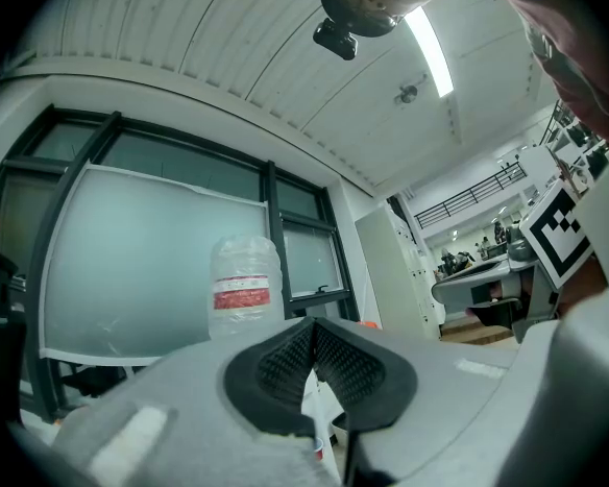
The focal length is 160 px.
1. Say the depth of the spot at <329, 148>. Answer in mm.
1991
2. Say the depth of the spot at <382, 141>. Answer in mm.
1913
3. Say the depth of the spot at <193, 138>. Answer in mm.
1171
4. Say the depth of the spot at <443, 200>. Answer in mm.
6055
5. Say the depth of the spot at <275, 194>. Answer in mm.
1541
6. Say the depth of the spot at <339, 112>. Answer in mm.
1484
